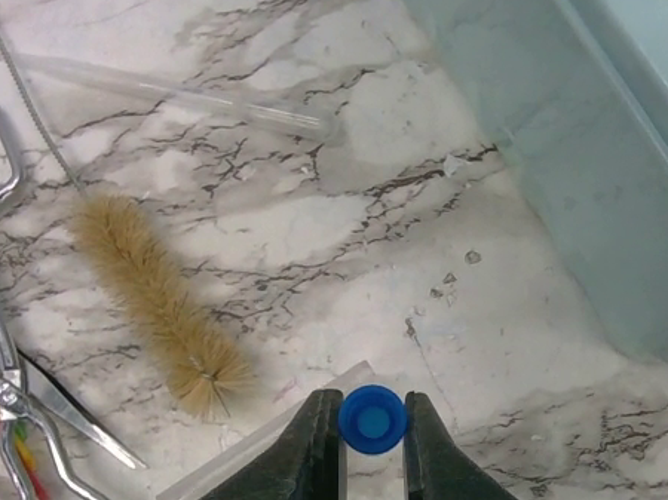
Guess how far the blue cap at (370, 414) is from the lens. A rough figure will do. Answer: Approx. 12 centimeters
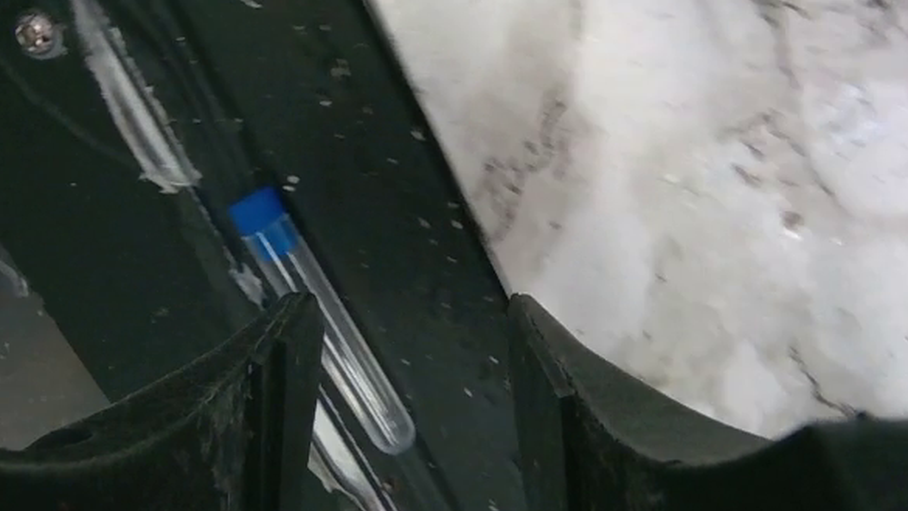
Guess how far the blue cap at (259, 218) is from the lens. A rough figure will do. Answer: Approx. 17 centimeters
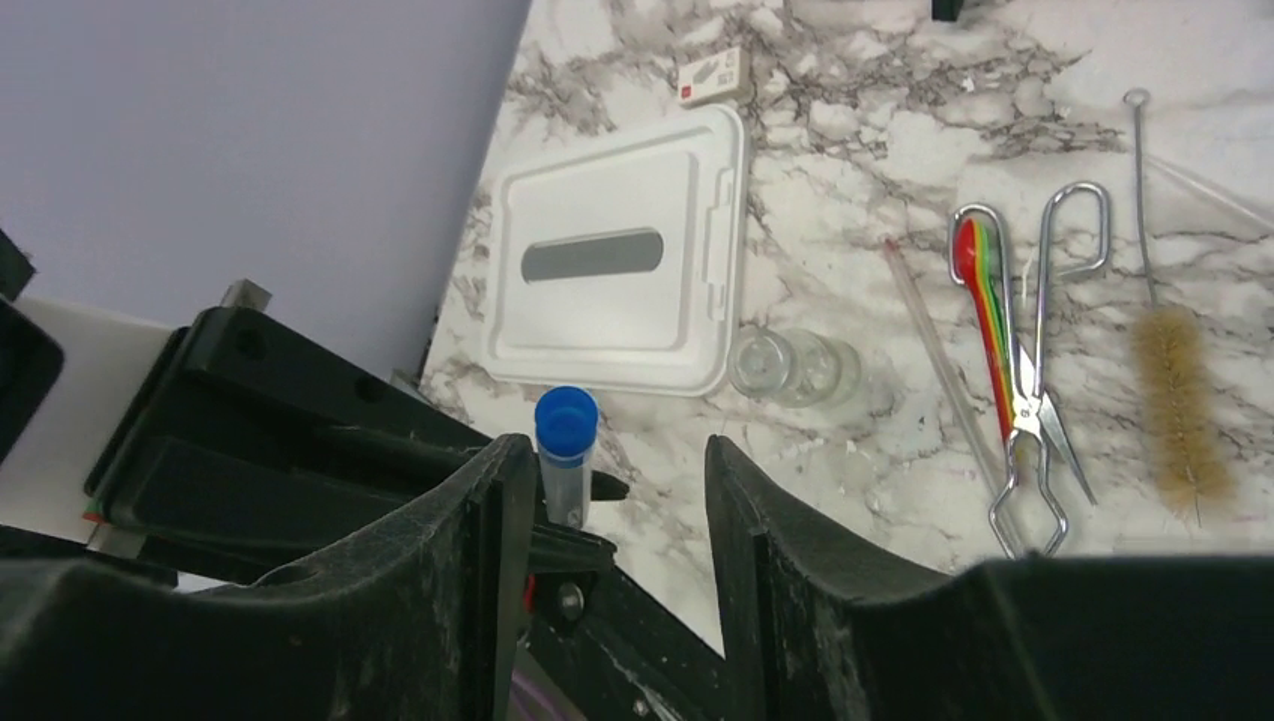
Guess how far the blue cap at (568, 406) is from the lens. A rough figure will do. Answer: Approx. 13 centimeters
